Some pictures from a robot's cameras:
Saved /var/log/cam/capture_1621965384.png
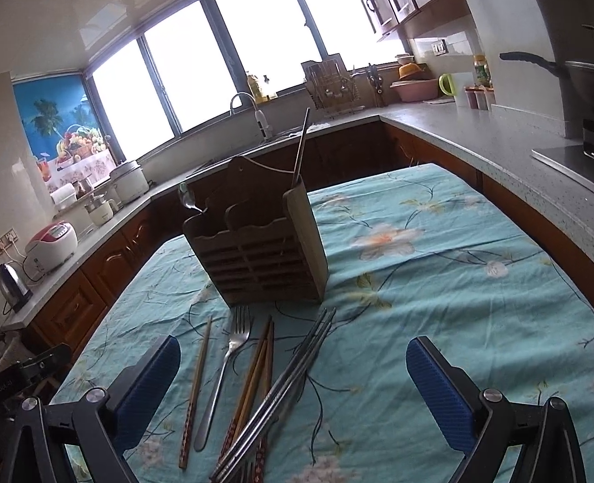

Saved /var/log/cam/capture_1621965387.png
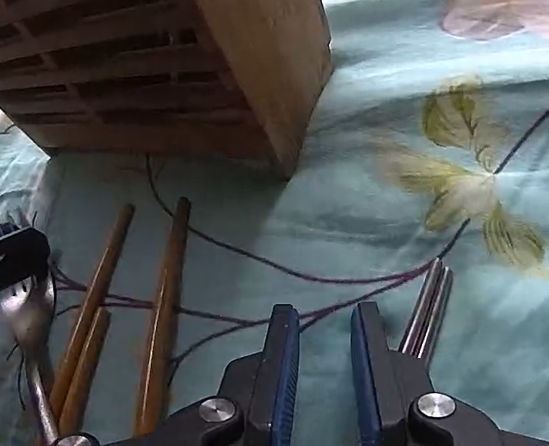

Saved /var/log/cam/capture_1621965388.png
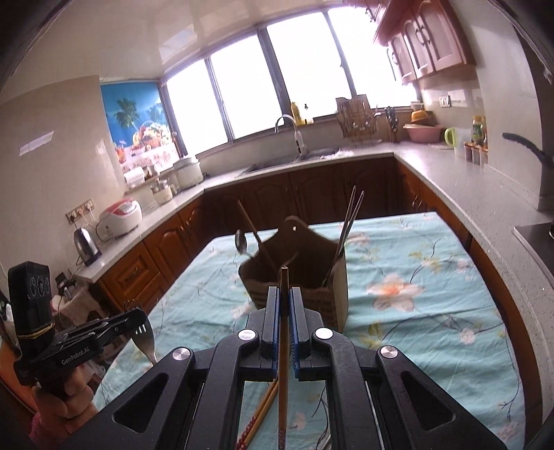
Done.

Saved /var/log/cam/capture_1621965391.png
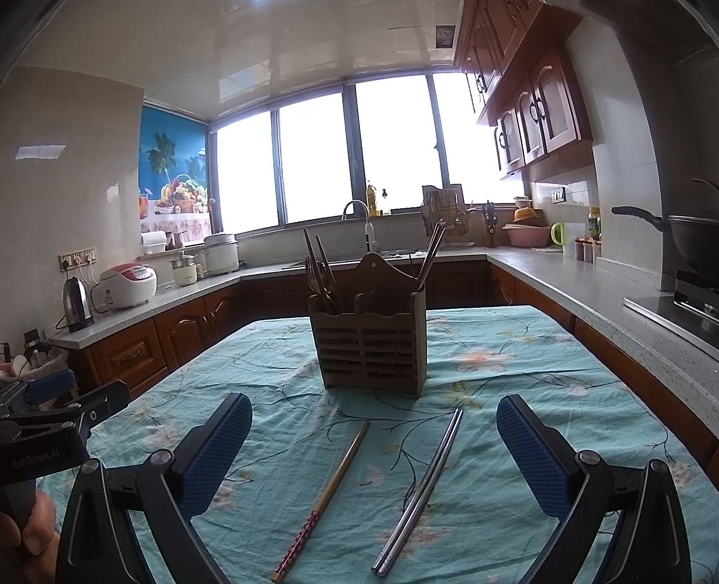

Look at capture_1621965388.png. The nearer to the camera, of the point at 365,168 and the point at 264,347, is the point at 264,347.
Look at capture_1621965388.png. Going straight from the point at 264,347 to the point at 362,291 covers 32.7 cm.
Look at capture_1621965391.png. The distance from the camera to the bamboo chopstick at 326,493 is 20.9 cm.
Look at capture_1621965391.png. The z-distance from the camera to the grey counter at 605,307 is 40.2 cm.
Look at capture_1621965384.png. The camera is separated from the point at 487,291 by 22.9 cm.
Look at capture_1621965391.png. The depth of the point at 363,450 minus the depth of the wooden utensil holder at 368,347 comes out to -9.4 cm.
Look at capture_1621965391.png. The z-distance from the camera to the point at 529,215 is 161.8 cm.
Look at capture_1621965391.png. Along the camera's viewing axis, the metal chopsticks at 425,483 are 20.7 cm out.
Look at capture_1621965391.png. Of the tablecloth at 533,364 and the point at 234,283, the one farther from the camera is the point at 234,283.
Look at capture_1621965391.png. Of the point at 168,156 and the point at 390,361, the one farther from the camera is the point at 168,156.
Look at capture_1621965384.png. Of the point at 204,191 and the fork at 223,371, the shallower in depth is the fork at 223,371.
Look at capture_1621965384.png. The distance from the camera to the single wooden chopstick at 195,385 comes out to 25.2 cm.
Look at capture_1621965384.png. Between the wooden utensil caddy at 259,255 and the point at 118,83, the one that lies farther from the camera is the point at 118,83.
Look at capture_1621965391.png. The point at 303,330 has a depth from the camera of 67.9 cm.
